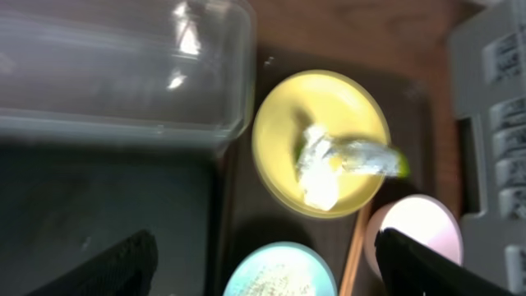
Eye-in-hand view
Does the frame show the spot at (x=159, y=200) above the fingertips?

Yes

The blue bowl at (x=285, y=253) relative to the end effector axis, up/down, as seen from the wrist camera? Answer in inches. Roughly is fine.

Down by 7 inches

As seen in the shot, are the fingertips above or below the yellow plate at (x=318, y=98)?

Below

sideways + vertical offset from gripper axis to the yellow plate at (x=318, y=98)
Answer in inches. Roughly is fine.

Right by 3 inches, down by 1 inch

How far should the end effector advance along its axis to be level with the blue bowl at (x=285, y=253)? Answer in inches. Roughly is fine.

6 inches

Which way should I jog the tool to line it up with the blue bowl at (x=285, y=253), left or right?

Right

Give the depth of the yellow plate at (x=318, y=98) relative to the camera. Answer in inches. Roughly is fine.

14 inches

